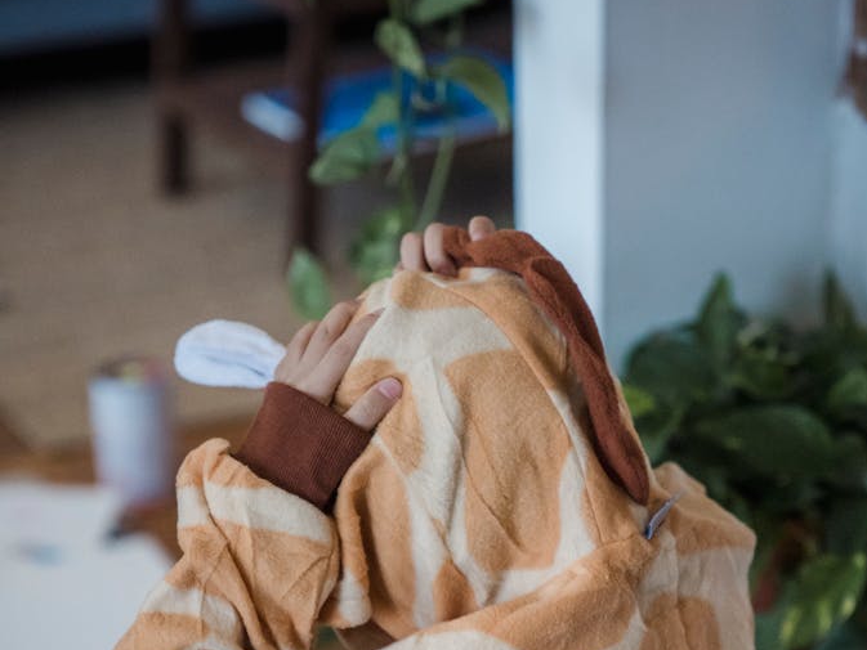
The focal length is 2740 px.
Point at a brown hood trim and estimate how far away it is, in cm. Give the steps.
Location: (577, 337)
Endpoints: (499, 233), (647, 500)
Size in pixels = sqrt((647 - 499)^2 + (500 - 233)^2) = 305 px
Actual size: about 16.7 cm
Depth = focal length * actual size / size in pixels = 2740 * 16.7 / 305 = 150.0 cm
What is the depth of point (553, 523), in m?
1.51
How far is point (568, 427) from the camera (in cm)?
148.6
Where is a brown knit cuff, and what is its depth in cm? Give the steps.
Location: (302, 443)
Endpoints: (255, 417), (347, 470)
Size in pixels = sqrt((347 - 255)^2 + (470 - 417)^2) = 106 px
Actual size: about 5.7 cm
Depth = focal length * actual size / size in pixels = 2740 * 5.7 / 106 = 147.3 cm
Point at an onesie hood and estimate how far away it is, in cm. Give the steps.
Location: (479, 442)
Endpoints: (425, 627), (537, 245)
Size in pixels = sqrt((537 - 425)^2 + (627 - 245)^2) = 398 px
Actual size: about 21.7 cm
Depth = focal length * actual size / size in pixels = 2740 * 21.7 / 398 = 149.4 cm
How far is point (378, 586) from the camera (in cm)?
152.7
